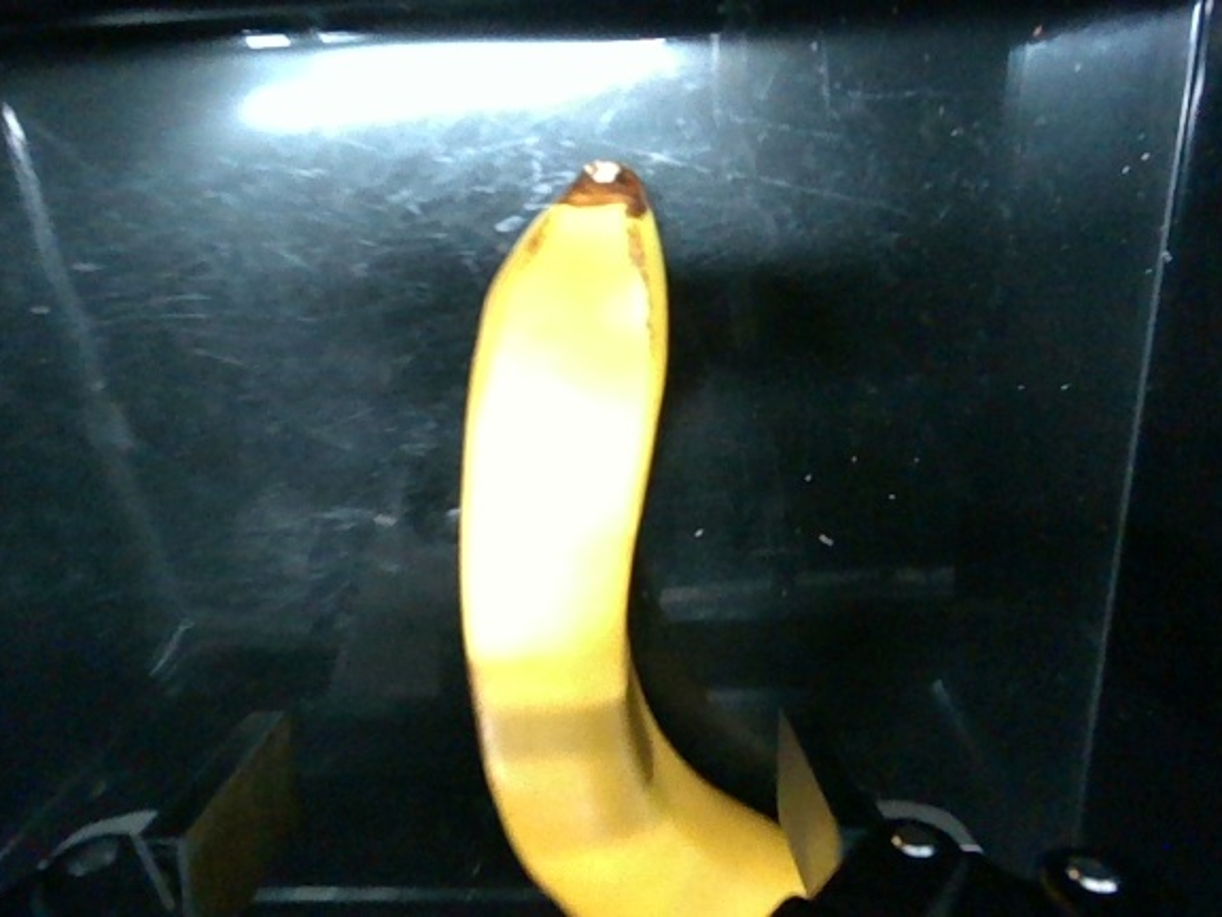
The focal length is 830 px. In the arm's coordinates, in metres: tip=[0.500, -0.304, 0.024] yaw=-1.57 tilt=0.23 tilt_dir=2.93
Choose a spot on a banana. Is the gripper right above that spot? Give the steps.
Banana: pixel (616, 826)
Where the gripper would land: (540, 727)
Error right in the picture ≈ 0.015 m
Error up in the picture ≈ -0.021 m
Picture right, in the arm's axes = (cos(yaw), sin(yaw)) = (cos(-1.57), sin(-1.57)) = (0.001, -1.000)
Picture up, in the arm's axes = (-sin(yaw), cos(yaw)) = (1.000, 0.001)
Move = error right * picture right + error up * picture up = 0.015 * (0.001, -1.000) + (-0.021) * (1.000, 0.001) = (-0.021, -0.015) m
New position = tip + move = (0.500, -0.304) + (-0.021, -0.015) = (0.479, -0.319) m
Length of the move = sqrt((-0.021)^2 + (-0.015)^2) = 0.026 m
Lined up (within 0.02 m)? 0.026 >= 0.02, so no
